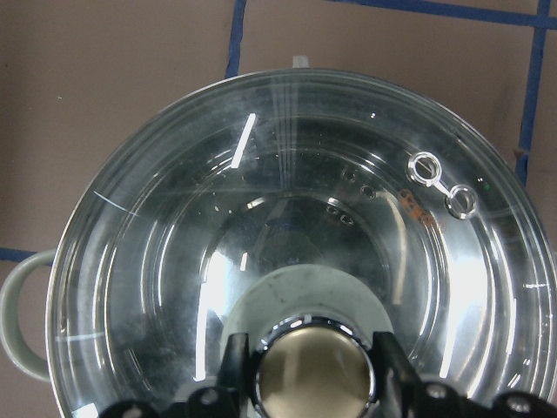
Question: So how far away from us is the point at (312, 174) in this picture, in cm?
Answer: 21.3 centimetres

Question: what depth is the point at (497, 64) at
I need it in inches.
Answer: 12.6 inches

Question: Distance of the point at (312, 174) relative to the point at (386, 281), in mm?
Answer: 70 millimetres

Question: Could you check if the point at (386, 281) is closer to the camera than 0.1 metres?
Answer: no

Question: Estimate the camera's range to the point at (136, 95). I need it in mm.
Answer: 321 millimetres

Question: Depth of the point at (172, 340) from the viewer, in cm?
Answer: 20.9 centimetres

